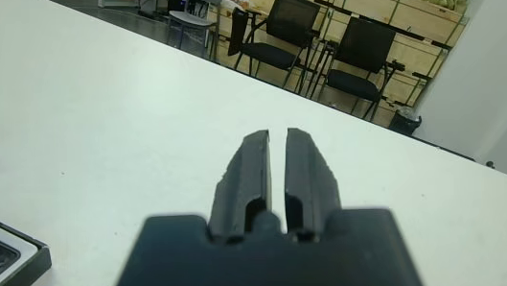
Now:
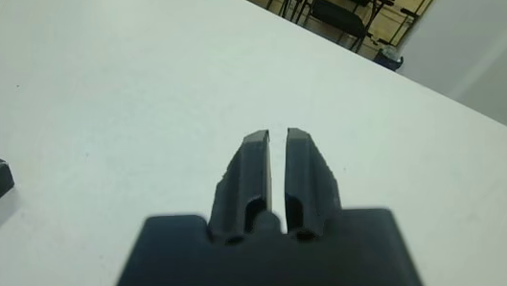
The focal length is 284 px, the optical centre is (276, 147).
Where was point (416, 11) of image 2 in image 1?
[428, 74]
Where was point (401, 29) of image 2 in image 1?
[415, 91]
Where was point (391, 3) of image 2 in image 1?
[402, 68]
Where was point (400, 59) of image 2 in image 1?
[418, 119]
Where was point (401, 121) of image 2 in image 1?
[416, 186]
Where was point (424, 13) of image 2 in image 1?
[436, 75]
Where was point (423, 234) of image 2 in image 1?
out of view
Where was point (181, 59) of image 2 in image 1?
[203, 141]
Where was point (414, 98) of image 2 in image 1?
[429, 161]
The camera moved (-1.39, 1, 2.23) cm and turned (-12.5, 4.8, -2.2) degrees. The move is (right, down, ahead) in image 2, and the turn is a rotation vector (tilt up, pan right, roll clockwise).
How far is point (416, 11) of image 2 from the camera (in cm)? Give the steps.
In image 1: (428, 74)
Lens distortion: small
Without the rotation = (428, 74) rotated by (12.5, -4.8, 2.2) degrees = (413, 14)
Disparity in x = 413 − 416 = -3 px, too small to triangulate
Estimated depth ≈ 252.8 cm
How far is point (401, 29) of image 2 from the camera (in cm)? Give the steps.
In image 1: (415, 91)
Lens distortion: small
Without the rotation = (415, 91) rotated by (12.5, -4.8, 2.2) degrees = (398, 31)
Disparity in x = 398 − 401 = -3 px, too small to triangulate
Estimated depth ≈ 262.3 cm
